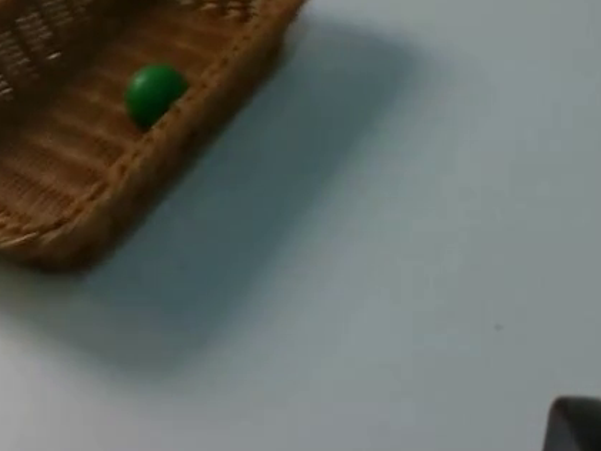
1. Let me know the depth of the point at 194,83. (Unit: mm) Reply in plain English.
531 millimetres or so.
2. Depth of the point at 484,276 from the viewer, in mm? Reply in plain English.
485 millimetres, roughly.
3. I'd like to know which is nearer the camera: the point at 77,54 or the point at 286,249. Reply in plain English.
The point at 286,249 is the nearer one.
4. Work out how far the point at 393,313 is from the camera's viewpoint. (Unit: mm) Reply in plain English.
473 millimetres or so.
5. Depth estimate for the point at 600,194, please. (Unit: mm) Reply in plain English.
The depth is 518 millimetres.
6. Range to the point at 2,6, in mm? Reply in plain English.
580 millimetres.
